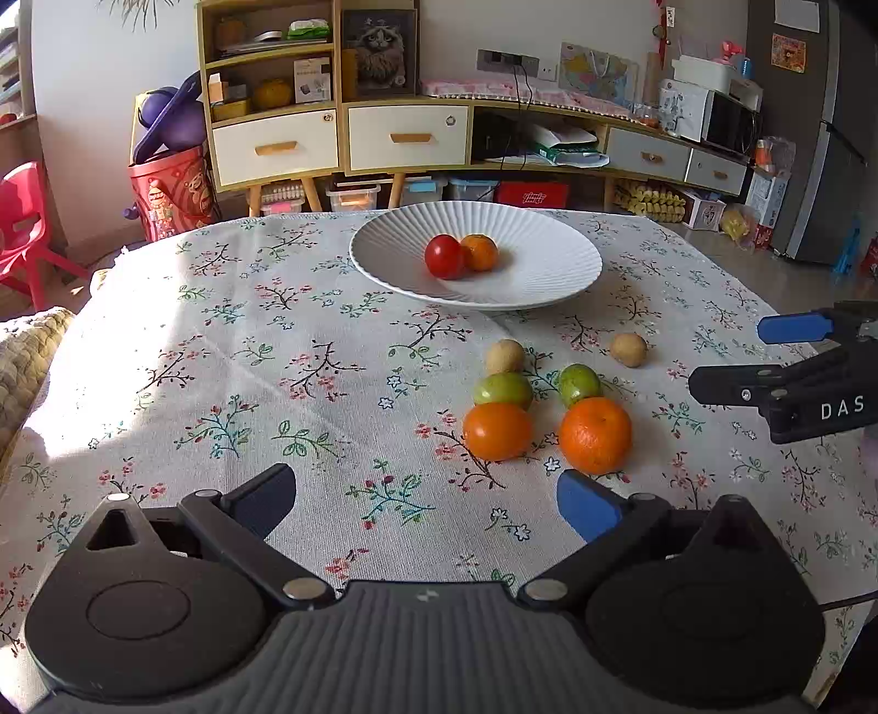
Input: Give your best guess for how wide the smooth orange fruit at x=498, y=430 is. No need to be exact.
Output: Width-wise, the smooth orange fruit at x=498, y=430 comes in at 36 millimeters.
Input: checking depth order, the red tomato at x=443, y=256 or the floral cloth at x=230, y=350 nearer the camera?
Output: Comparing the red tomato at x=443, y=256 with the floral cloth at x=230, y=350, the nearer to the camera is the floral cloth.
Input: which of the white ribbed plate and the small orange at x=596, y=427 does the camera see from farther away
Output: Checking the white ribbed plate against the small orange at x=596, y=427, the farther from the camera turns out to be the white ribbed plate.
Input: Teleop here, how wide is the red tomato at x=443, y=256 so I can set the jaws? No need to be exact.
Output: To fit around the red tomato at x=443, y=256, the fingers should spread 33 millimeters.
Input: Estimate the distance between the camera and the smooth orange fruit at x=498, y=430. No need to be exact.
Output: From the viewpoint of this photo, the smooth orange fruit at x=498, y=430 is 202 millimeters away.
Input: Determine the distance from the smooth orange fruit at x=498, y=430 to the floral cloth at x=230, y=350. No need to be exact.
Output: The 3D distance between the smooth orange fruit at x=498, y=430 and the floral cloth at x=230, y=350 comes to 196 millimeters.
